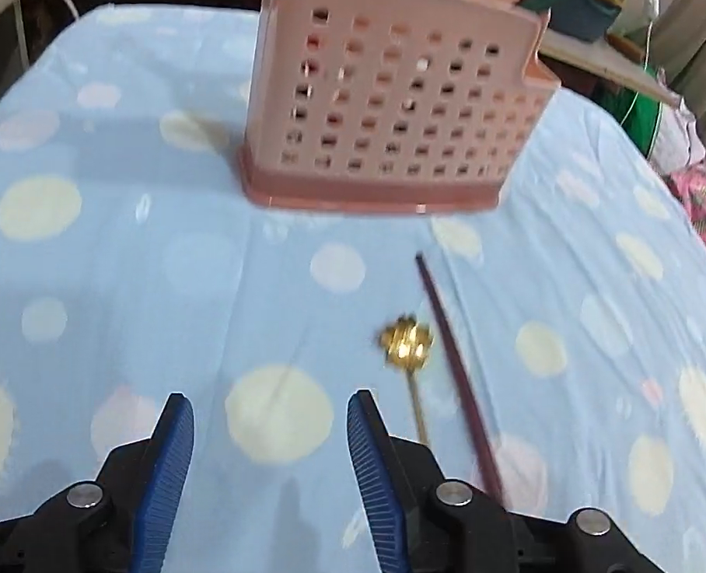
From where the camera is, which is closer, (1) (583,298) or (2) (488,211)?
(1) (583,298)

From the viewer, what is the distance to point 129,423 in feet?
0.58

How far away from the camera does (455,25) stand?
0.21 m

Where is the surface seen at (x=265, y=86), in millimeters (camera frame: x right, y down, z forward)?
(-42, -102, 227)

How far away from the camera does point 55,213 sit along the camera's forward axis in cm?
22.9

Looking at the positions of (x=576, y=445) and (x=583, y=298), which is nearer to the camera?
(x=576, y=445)

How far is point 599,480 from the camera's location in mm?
219

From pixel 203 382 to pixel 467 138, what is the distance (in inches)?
7.95

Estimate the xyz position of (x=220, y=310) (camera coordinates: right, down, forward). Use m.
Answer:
(-0.063, 0.012, 0.223)

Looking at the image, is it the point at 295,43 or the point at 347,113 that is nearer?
the point at 295,43

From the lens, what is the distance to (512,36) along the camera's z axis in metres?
0.22

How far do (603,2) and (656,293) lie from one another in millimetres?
615

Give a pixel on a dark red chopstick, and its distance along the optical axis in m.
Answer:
[462, 381], 0.235 m

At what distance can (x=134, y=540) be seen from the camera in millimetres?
64

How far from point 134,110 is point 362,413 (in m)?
0.29

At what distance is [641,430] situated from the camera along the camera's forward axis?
0.25 m

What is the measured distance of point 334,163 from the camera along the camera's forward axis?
0.26 meters

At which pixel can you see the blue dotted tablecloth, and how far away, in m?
(110, 280), 0.214 m

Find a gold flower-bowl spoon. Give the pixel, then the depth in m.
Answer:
(411, 364), 0.232 m

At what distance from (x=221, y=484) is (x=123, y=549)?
0.12 m

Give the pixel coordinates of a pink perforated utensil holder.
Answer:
(390, 116)
